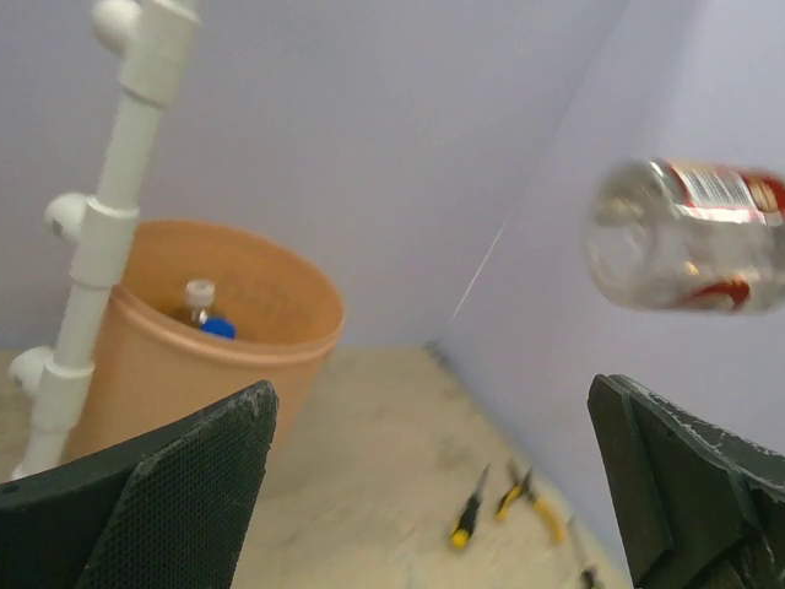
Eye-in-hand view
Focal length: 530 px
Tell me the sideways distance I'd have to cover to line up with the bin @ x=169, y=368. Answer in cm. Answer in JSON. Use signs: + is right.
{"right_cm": -24.9}
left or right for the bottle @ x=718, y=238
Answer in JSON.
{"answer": "right"}
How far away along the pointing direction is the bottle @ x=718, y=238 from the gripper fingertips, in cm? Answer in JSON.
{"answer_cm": 6.1}
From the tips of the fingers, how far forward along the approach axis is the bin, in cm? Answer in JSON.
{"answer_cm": 17.3}
